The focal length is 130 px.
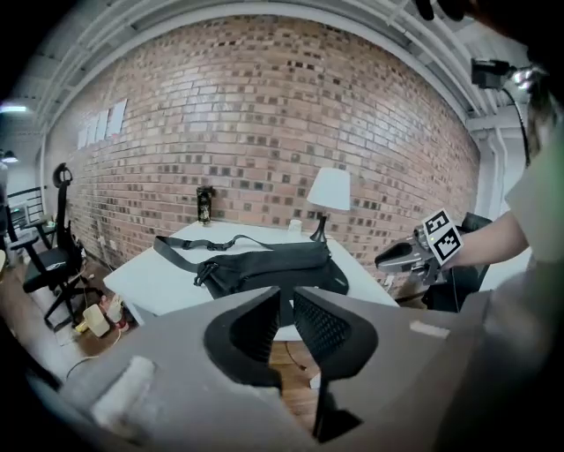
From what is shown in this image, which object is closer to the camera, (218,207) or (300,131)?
(300,131)

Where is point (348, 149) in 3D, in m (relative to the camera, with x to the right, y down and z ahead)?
(0.377, -0.427, 0.678)

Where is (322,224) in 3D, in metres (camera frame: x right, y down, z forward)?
(0.198, 0.011, 0.676)

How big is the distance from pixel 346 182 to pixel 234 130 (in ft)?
2.09

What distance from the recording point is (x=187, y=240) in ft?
1.40

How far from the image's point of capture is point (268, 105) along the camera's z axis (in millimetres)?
582

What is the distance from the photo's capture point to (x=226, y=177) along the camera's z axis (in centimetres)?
68.3

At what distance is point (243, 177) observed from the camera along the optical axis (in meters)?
0.69

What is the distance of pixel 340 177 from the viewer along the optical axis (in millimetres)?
549

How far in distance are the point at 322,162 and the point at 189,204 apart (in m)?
0.83

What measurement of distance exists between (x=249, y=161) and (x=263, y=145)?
11.5cm

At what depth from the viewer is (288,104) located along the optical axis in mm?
587

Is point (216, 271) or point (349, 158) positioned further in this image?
point (349, 158)

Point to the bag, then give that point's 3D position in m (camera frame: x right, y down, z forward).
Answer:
(264, 266), at (-0.048, 0.109, 0.320)

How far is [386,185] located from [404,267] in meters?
0.76

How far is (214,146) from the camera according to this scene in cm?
62.6

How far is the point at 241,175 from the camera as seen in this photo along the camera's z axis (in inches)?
26.99

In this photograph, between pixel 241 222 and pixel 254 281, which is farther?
pixel 241 222
